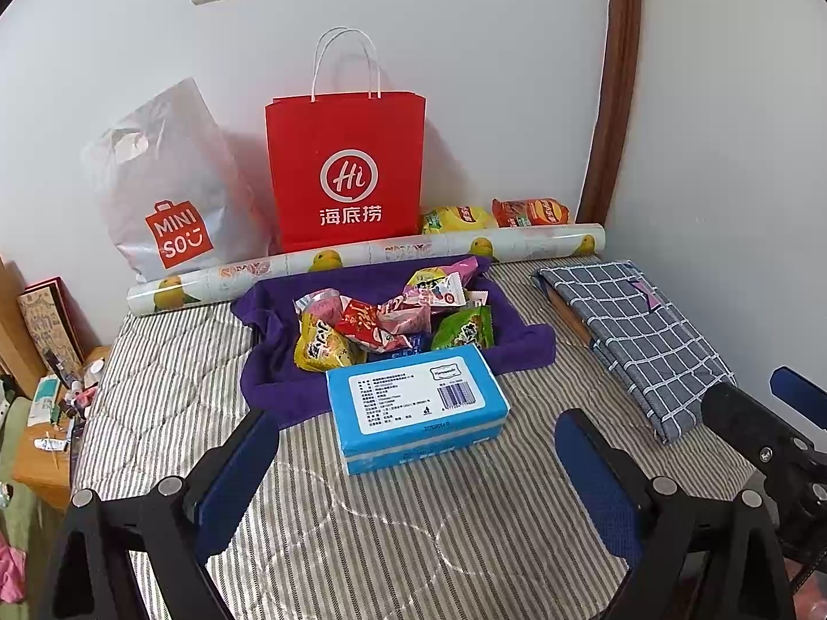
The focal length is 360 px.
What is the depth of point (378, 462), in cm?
30.4
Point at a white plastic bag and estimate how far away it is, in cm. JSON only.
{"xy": [175, 200], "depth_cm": 38.7}
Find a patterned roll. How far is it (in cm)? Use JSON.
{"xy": [366, 258], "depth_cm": 51.9}
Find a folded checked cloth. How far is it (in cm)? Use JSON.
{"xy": [638, 339], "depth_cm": 44.3}
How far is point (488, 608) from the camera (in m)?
0.21
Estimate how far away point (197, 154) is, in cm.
36.5
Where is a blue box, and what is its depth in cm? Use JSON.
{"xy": [418, 408], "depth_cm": 30.6}
